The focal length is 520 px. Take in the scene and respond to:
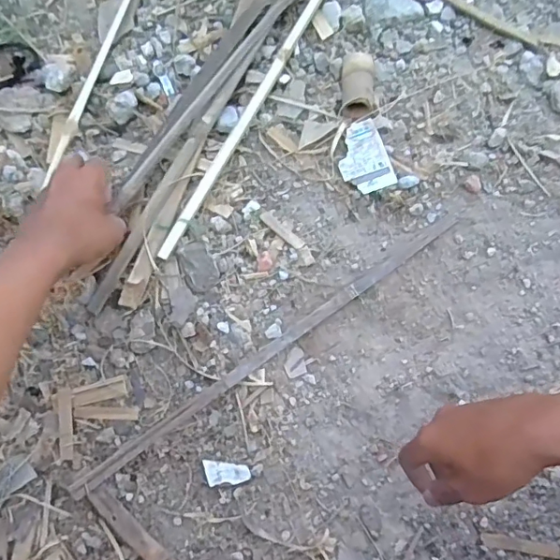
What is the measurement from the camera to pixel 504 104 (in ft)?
2.116

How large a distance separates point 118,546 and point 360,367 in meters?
0.302

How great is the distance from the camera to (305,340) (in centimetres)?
58.0

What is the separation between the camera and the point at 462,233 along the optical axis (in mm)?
606

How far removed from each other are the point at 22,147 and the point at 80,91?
9.7 cm

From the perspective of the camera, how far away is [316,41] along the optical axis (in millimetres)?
668

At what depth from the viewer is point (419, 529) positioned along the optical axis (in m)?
0.527

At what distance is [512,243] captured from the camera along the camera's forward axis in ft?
1.961

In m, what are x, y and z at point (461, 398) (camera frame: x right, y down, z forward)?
(0.194, 0.127, 0.563)

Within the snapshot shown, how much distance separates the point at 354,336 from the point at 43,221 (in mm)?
330

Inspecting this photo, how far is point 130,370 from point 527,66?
0.595m

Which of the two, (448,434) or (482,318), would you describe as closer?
(448,434)

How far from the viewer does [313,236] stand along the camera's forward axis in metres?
0.606

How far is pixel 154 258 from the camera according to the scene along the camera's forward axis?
0.580 metres

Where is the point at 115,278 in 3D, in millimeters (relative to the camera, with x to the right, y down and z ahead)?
(-182, -2, 583)

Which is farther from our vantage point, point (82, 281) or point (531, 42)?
point (531, 42)

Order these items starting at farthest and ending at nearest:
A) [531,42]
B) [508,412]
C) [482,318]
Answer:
[531,42] > [482,318] > [508,412]

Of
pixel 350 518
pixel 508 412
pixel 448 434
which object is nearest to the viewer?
pixel 508 412

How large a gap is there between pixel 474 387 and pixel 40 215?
1.523ft

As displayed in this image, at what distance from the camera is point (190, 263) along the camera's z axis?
58.3 centimetres

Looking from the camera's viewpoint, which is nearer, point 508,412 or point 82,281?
point 508,412

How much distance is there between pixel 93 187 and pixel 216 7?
32.5cm

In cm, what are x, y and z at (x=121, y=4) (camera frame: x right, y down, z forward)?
(-20.1, -34.9, 66.4)
